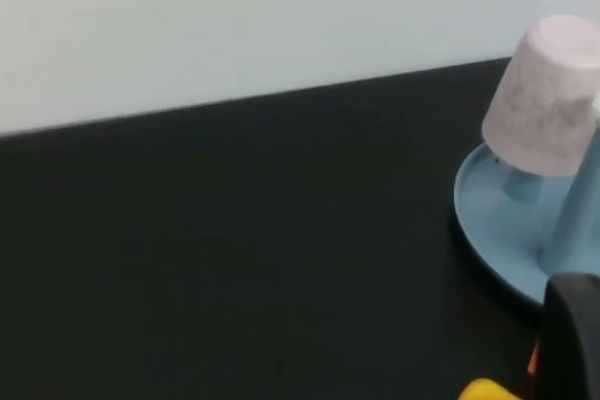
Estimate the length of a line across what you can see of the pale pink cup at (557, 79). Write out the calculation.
True span ≈ 11.1 cm
Edge pixels: (521, 169), (582, 19)
Span in the image = √((582 − 521)² + (169 − 19)²) = 162 px
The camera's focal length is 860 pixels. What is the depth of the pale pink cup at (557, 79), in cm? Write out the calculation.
Depth = focal length × true span / span in the image = 860 × 11.1 / 162 = 58.9 cm
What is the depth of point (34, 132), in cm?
73.1
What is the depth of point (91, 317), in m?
0.582
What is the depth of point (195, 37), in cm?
70.4
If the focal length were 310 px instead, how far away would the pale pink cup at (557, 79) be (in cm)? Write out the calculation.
Depth = focal length × true span / span in the image = 310 × 11.1 / 162 = 21.2 cm
